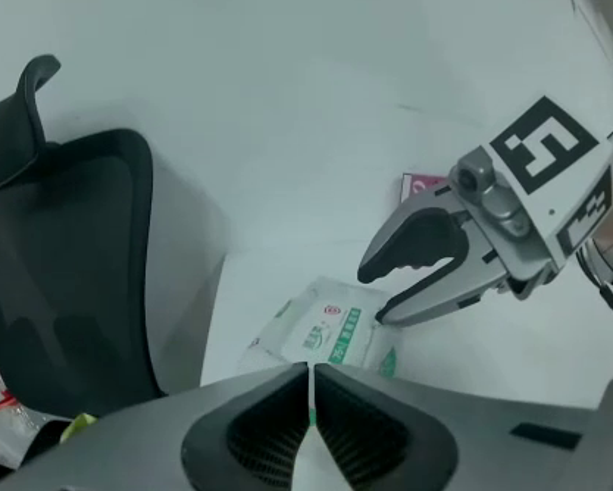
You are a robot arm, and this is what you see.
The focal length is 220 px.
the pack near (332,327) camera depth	20.0 cm.
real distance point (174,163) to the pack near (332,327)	39.6 cm.
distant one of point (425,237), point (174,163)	Point (174,163).
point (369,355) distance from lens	17.2 cm.
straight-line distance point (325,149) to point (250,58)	22.6 cm.
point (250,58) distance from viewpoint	33.3 cm.
